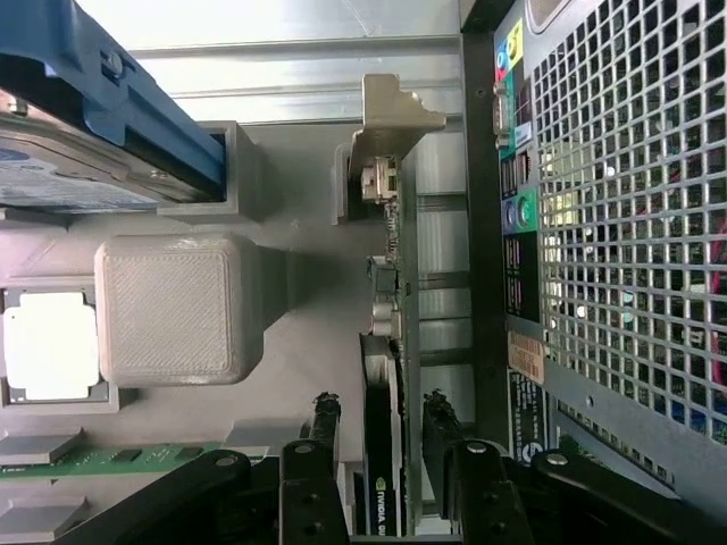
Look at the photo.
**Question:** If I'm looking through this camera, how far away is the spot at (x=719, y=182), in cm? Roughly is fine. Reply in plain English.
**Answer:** The distance between the lens and the spot at (x=719, y=182) is 9 centimeters.

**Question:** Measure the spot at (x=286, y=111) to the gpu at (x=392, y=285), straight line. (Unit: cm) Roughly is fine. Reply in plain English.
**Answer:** The vector from the spot at (x=286, y=111) to the gpu at (x=392, y=285) has a length of 12 centimeters.

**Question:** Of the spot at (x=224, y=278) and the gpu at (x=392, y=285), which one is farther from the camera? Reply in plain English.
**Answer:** Between the gpu at (x=392, y=285) and the spot at (x=224, y=278), the object deeper in the scene is the gpu at (x=392, y=285).

